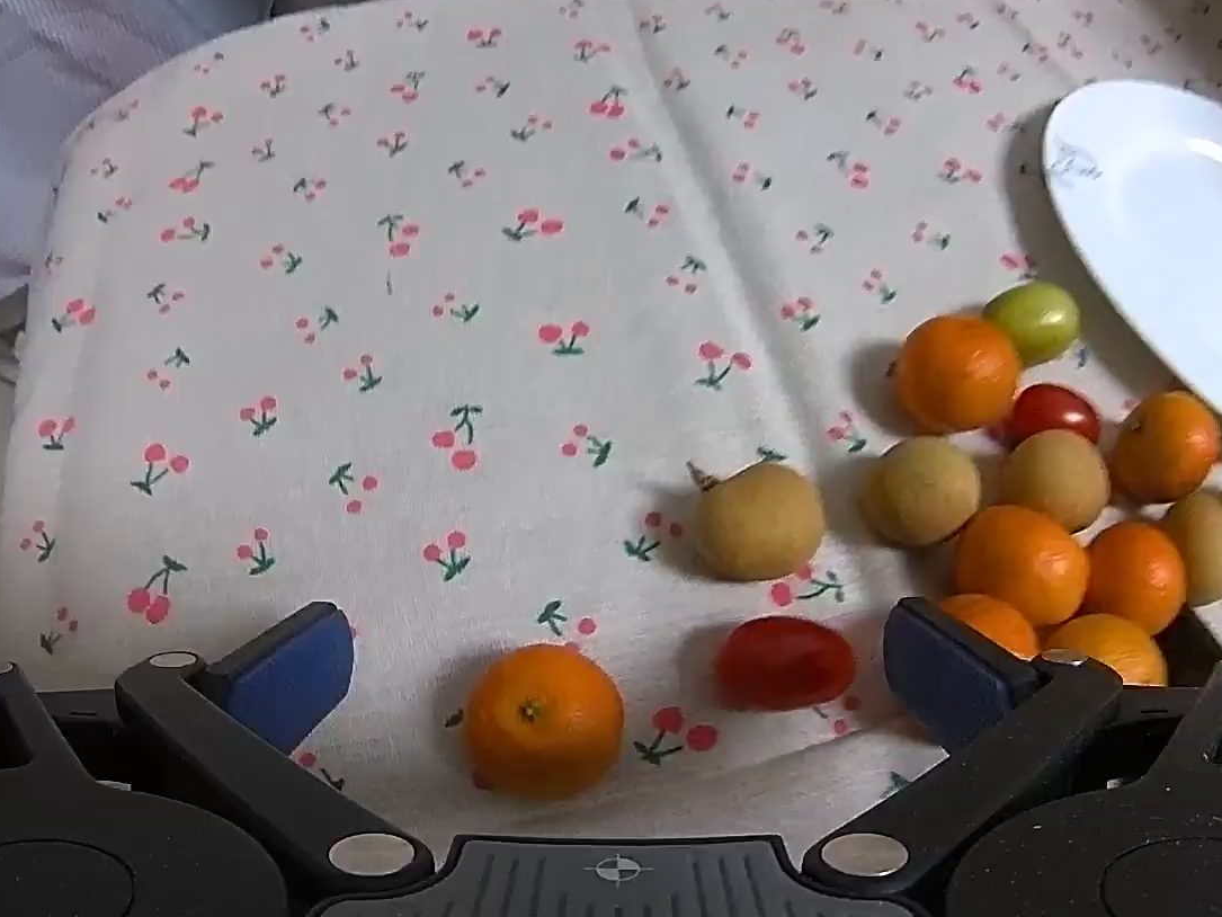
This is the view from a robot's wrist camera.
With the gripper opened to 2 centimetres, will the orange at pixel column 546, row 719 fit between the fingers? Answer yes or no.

no

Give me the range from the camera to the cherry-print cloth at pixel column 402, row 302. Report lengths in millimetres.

Approximately 238 millimetres.

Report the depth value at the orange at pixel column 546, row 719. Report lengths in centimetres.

15.1 centimetres or so.

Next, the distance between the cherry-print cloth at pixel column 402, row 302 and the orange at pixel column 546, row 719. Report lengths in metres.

That's roughly 0.134 metres.

